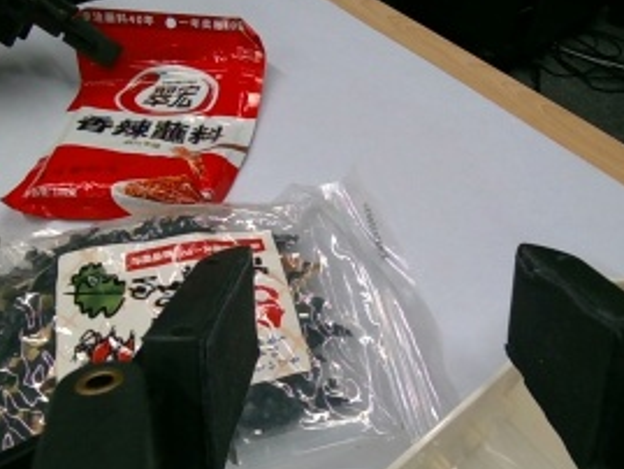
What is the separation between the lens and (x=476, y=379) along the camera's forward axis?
27.1 centimetres

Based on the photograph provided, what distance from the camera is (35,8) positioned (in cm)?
38.8

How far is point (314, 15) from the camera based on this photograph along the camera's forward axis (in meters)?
0.537

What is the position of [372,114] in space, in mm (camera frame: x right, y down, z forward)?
(51, -100, 425)

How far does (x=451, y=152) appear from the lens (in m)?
0.395

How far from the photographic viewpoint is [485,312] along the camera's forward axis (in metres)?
0.299

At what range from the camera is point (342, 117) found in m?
0.423

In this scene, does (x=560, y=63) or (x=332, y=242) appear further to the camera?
(x=560, y=63)

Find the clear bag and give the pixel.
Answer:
(82,316)

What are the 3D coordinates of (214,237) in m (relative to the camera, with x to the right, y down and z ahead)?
(-0.058, 0.002, 0.306)

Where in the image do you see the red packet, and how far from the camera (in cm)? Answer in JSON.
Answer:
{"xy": [163, 117], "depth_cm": 41.3}

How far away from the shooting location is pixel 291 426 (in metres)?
0.245

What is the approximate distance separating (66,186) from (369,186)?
206 millimetres

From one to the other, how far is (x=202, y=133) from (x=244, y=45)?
0.108 m

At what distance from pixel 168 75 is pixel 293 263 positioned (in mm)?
236

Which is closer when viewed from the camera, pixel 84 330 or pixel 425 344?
pixel 84 330

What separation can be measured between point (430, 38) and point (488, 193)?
259 mm

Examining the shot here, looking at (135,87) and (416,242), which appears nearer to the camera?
(416,242)

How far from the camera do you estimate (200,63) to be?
448mm
